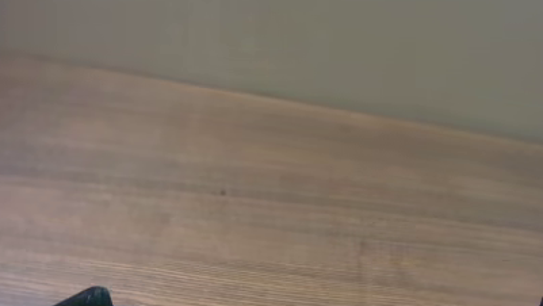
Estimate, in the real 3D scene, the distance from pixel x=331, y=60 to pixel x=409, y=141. The distance is about 15.6 cm.
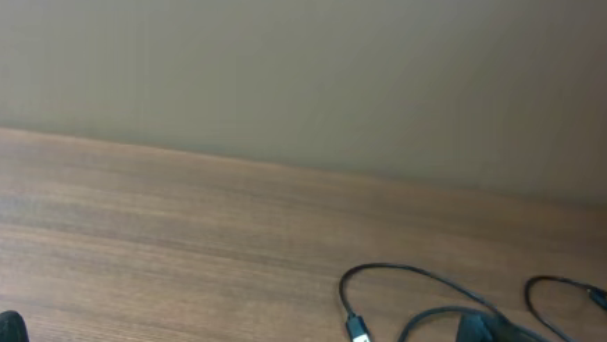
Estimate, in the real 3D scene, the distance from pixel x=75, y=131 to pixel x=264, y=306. The distance is about 43.4 cm.
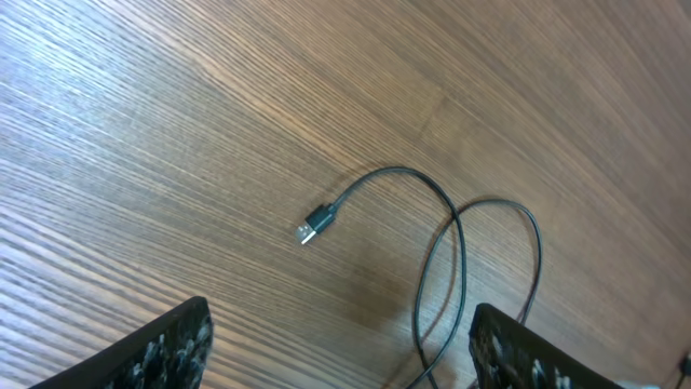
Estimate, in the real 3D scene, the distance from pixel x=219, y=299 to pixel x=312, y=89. The distance is about 15.8 cm.
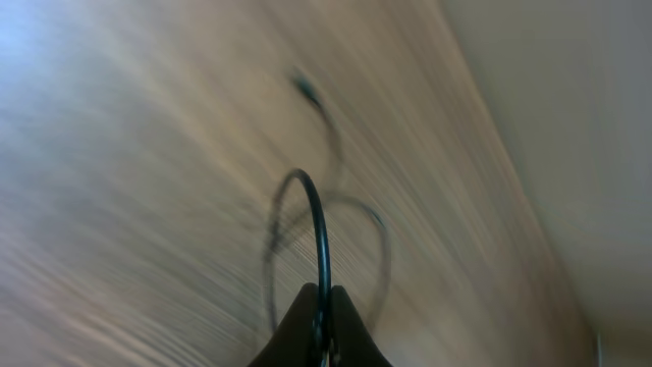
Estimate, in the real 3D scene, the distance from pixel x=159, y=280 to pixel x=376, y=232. The distance is about 23.4 cm.
